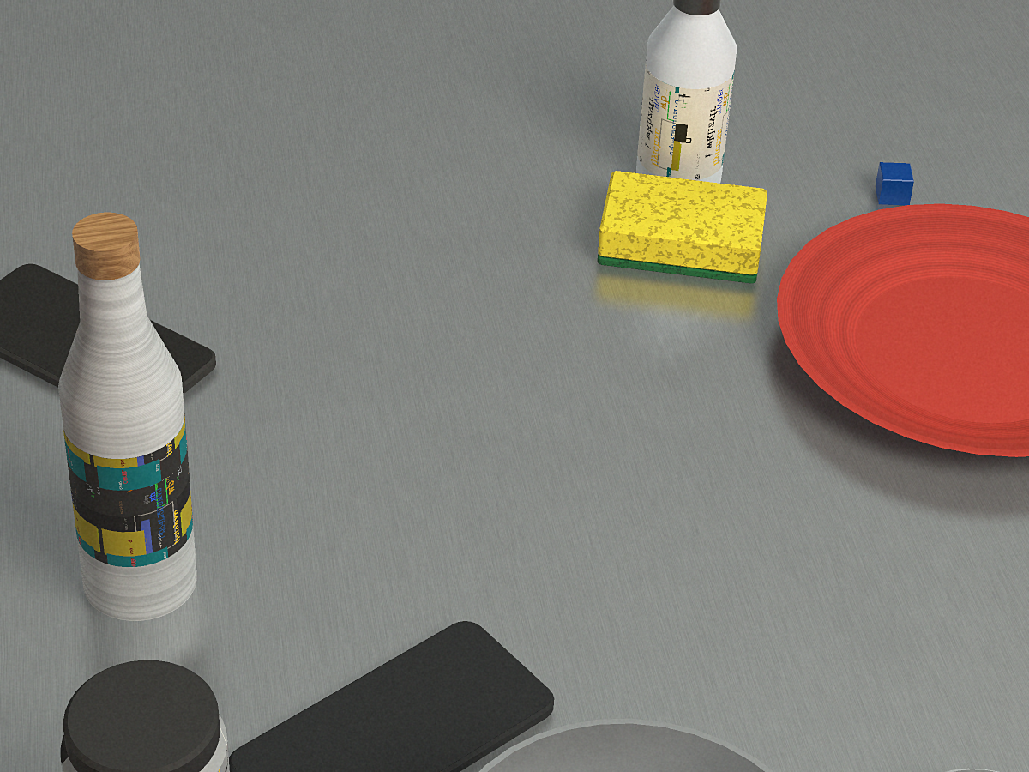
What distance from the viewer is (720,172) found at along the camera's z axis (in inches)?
58.23

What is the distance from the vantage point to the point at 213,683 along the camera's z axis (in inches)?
44.88

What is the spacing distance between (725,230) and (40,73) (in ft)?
1.64

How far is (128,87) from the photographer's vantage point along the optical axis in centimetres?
154.6

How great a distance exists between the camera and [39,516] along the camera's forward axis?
1226mm

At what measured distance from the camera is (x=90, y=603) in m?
1.18

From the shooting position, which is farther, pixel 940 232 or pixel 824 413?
pixel 940 232

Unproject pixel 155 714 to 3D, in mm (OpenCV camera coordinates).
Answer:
(-152, 139, 949)

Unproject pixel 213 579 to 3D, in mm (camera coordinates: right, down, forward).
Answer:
(-161, 103, 1195)

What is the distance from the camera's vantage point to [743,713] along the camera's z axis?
113.8 cm

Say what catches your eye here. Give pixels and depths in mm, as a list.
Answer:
- cube (894, 183): 1464 mm
- phone (411, 713): 1119 mm

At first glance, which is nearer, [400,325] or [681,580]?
[681,580]

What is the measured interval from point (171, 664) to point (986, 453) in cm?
51.0

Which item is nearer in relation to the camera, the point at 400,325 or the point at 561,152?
the point at 400,325

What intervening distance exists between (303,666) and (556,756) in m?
0.19

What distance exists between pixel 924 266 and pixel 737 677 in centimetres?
37.2

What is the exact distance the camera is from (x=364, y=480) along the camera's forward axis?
4.125 feet

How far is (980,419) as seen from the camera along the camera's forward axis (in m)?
1.31
